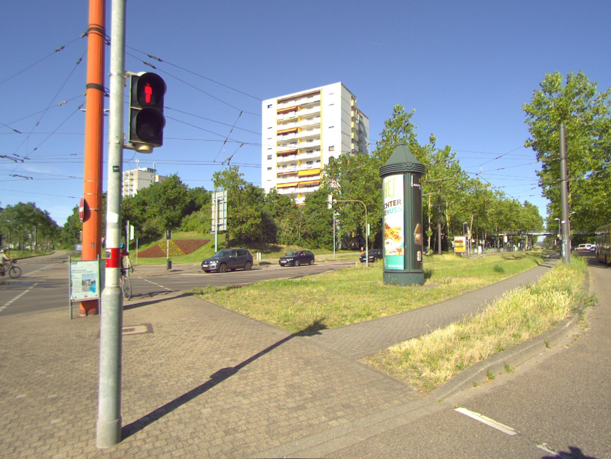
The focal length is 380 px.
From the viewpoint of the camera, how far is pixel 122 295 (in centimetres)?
1184

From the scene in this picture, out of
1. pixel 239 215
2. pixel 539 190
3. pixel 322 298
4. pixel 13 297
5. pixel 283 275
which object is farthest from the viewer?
pixel 539 190

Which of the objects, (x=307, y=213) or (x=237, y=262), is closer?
(x=237, y=262)

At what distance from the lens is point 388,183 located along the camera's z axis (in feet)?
47.1

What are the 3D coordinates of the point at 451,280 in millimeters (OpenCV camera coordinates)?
(5420, 1821, 14236)

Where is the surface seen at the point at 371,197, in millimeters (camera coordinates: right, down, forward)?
(12014, -5605, 68991)

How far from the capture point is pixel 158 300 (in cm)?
1050

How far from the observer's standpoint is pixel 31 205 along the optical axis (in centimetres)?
6435

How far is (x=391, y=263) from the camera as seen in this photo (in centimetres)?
1415

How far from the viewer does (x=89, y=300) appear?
878 cm

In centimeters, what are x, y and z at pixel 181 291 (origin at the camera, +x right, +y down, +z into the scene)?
(-425, 204, 1272)

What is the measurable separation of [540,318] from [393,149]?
356 inches

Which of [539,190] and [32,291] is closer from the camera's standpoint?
[32,291]

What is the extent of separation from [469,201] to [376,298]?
182 ft

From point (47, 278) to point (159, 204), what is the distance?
43.8 m

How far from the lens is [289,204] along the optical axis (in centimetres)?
6565

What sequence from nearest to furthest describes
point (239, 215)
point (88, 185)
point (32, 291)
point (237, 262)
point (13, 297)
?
point (88, 185), point (13, 297), point (32, 291), point (237, 262), point (239, 215)

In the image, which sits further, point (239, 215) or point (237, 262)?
point (239, 215)

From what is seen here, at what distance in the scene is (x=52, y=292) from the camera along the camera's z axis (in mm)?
13157

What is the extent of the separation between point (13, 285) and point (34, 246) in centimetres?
7505

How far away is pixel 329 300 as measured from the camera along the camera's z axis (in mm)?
9980

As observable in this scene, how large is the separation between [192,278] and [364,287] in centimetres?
1023

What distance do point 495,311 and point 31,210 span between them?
251ft
